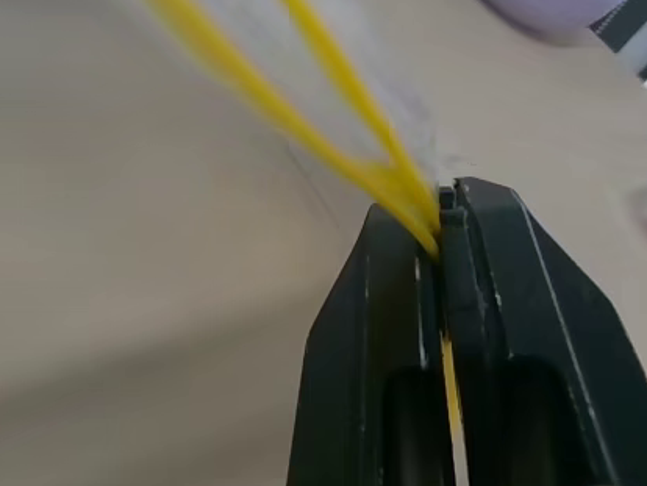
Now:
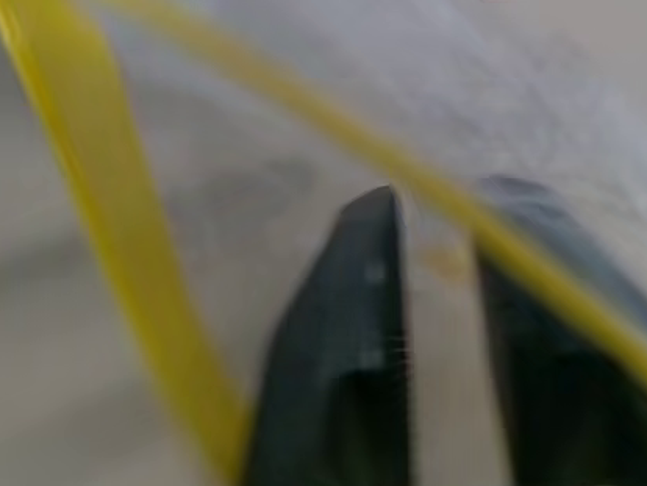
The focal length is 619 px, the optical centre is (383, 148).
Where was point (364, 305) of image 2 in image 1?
on the gripper
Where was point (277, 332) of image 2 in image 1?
on the gripper
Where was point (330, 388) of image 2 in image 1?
on the gripper
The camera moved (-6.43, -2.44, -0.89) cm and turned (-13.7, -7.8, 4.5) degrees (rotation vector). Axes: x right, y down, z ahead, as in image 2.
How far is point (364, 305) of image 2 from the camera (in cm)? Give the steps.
Same point in image 1: it moves with the camera, so can't triangulate
Estimated depth ~ 7.2 cm
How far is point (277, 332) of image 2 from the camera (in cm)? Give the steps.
Same point in image 1: it moves with the camera, so can't triangulate
Estimated depth ~ 7.3 cm
